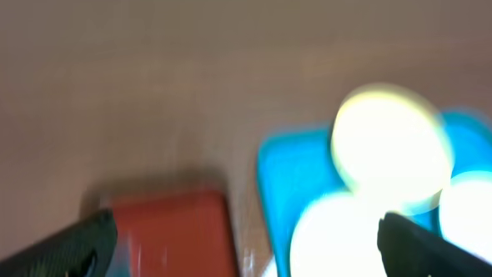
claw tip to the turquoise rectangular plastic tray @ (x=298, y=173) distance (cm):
35
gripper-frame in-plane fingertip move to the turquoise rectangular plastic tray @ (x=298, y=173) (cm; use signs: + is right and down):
8, 18
